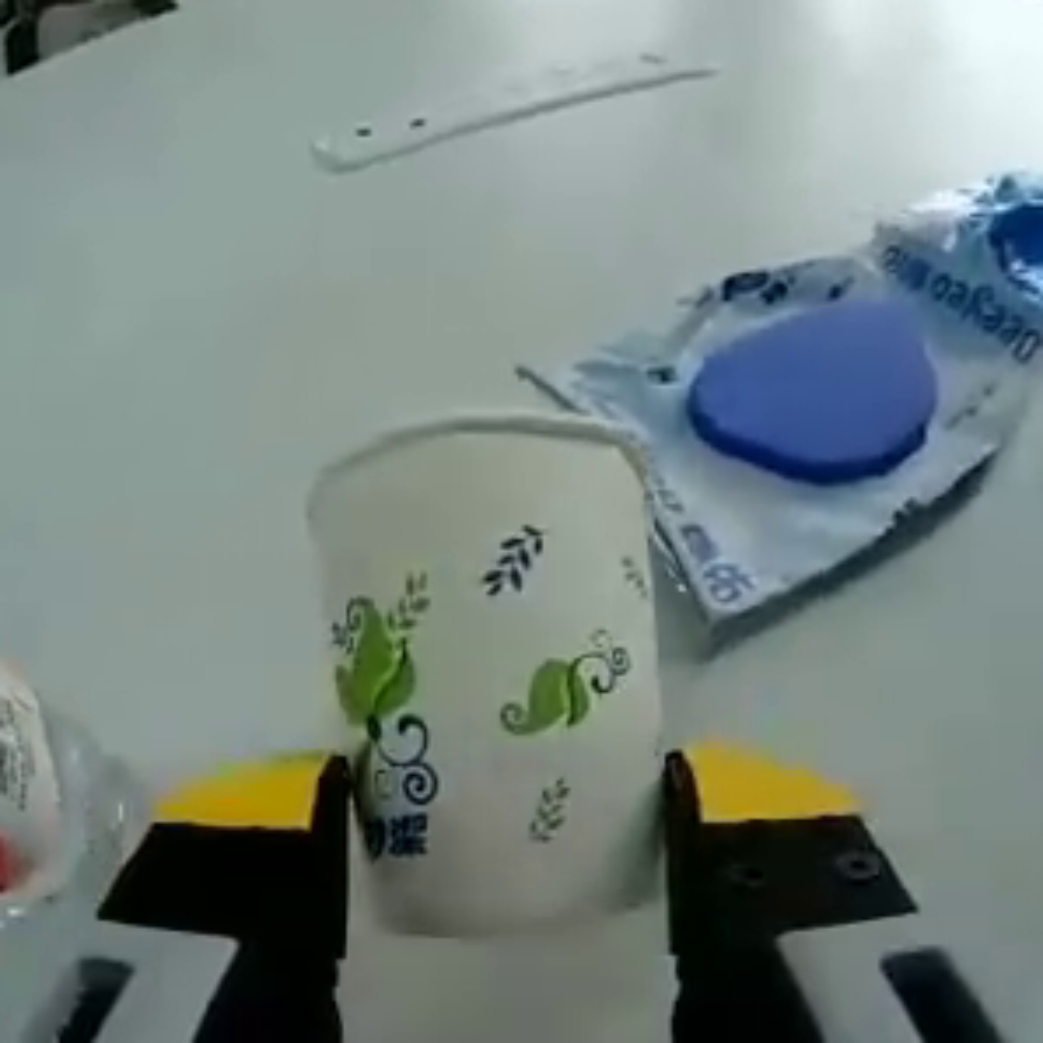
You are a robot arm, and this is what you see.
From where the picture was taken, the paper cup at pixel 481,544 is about 10.4 centimetres away.
